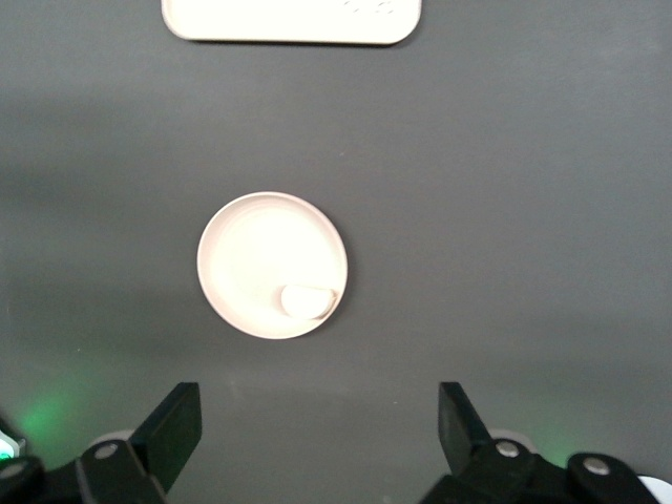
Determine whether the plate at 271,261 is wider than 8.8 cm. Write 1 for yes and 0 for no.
1
